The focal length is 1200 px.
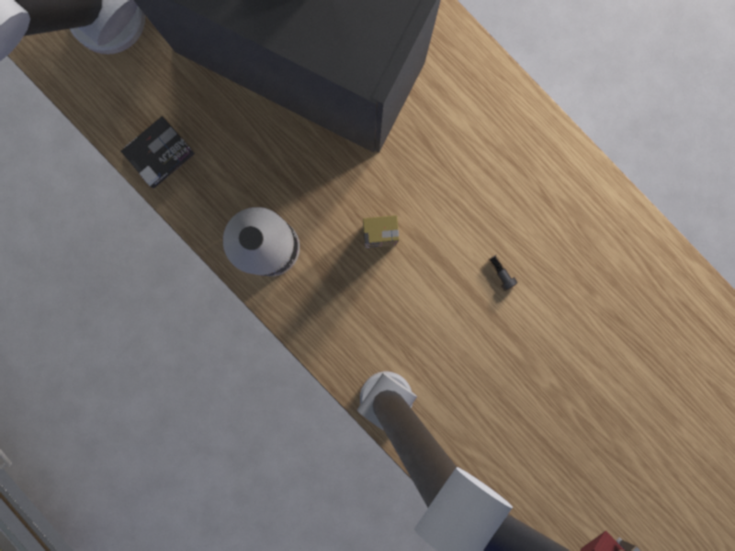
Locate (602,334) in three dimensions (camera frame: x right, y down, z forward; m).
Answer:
(0.354, 0.089, 1.803)

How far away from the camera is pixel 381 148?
5.928ft

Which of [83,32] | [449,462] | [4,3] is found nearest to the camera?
[449,462]

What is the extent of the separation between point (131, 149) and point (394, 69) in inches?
23.06

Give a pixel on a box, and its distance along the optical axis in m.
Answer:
(157,152), 1.779 m

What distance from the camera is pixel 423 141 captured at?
1807mm

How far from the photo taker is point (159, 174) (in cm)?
177.9

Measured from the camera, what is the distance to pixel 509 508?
1.026 metres

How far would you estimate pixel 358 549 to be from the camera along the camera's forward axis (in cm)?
274.5

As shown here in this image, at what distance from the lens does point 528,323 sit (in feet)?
5.917

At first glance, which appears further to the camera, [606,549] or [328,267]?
[328,267]

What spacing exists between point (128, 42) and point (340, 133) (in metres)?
0.345

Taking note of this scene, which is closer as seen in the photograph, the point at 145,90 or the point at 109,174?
the point at 145,90

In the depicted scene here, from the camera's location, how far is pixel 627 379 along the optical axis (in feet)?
5.913

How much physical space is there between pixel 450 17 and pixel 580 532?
0.801 metres

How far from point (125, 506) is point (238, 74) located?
4.533ft

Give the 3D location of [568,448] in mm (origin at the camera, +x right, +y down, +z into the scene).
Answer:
(302, 261, 1801)

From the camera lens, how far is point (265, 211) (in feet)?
5.133
